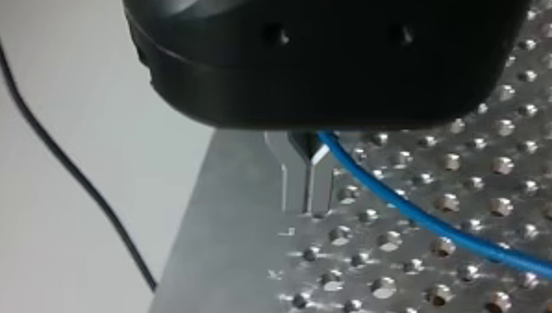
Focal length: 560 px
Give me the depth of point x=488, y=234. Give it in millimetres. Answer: 221
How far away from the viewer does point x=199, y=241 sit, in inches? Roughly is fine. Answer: 10
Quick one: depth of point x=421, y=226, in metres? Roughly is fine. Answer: 0.23
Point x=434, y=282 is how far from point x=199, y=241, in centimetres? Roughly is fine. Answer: 10
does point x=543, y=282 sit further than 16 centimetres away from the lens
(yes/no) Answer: Yes
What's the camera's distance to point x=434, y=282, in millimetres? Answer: 214
